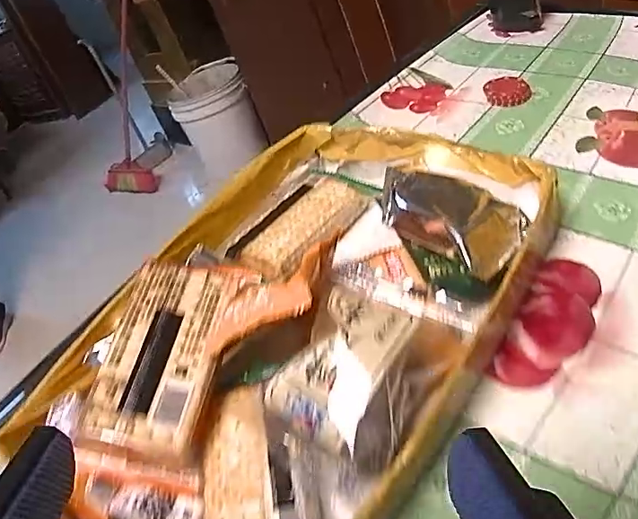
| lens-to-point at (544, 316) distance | 10.2 inches |
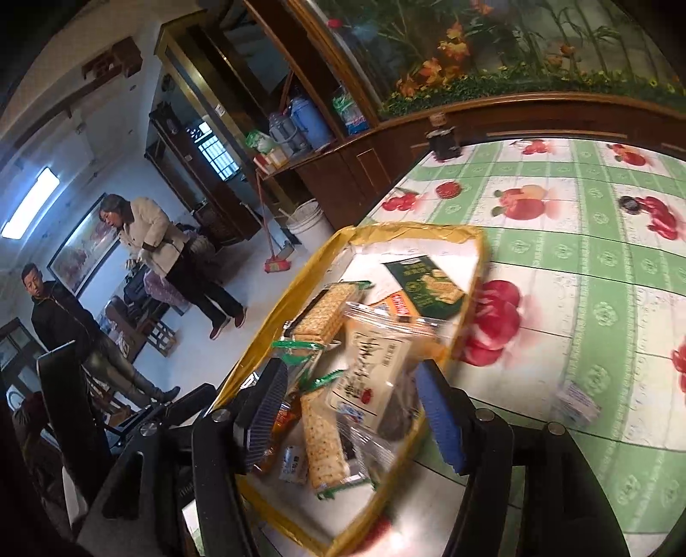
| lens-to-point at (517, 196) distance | 11.0 inches |
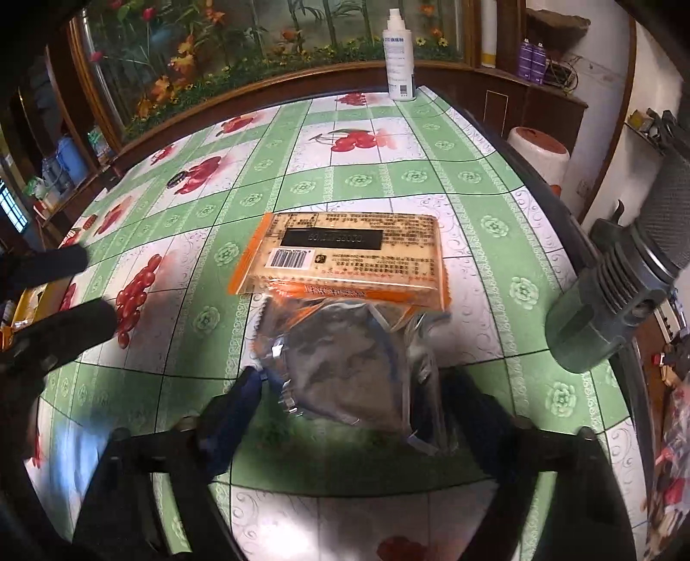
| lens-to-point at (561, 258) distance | 5.6 inches |
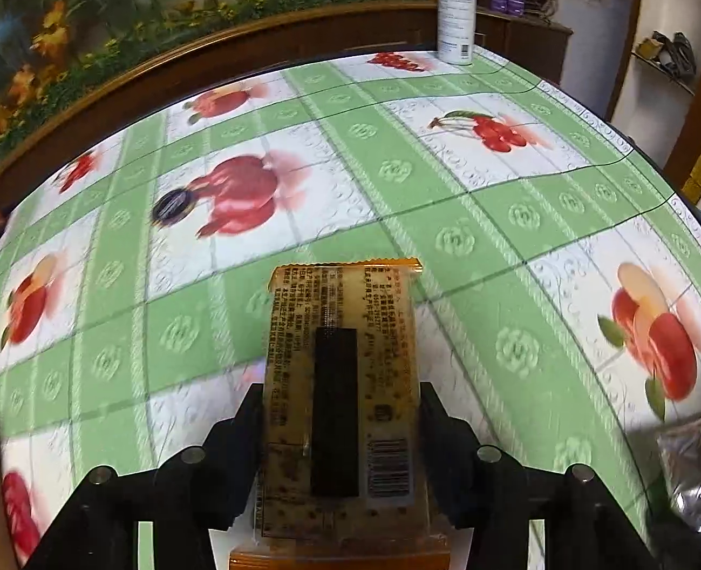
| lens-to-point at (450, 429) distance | 3.3 inches |
